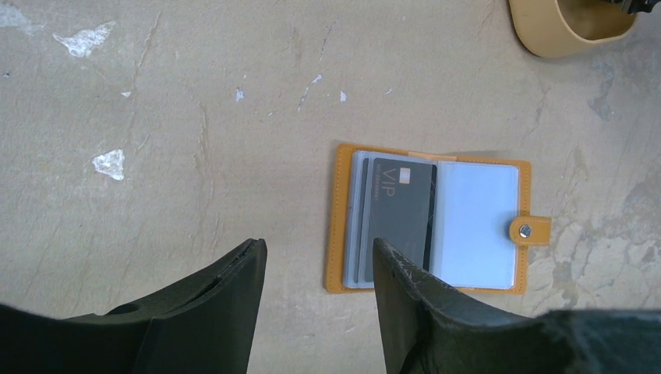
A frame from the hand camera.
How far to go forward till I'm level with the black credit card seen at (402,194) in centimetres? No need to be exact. 8 cm
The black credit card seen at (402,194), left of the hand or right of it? right
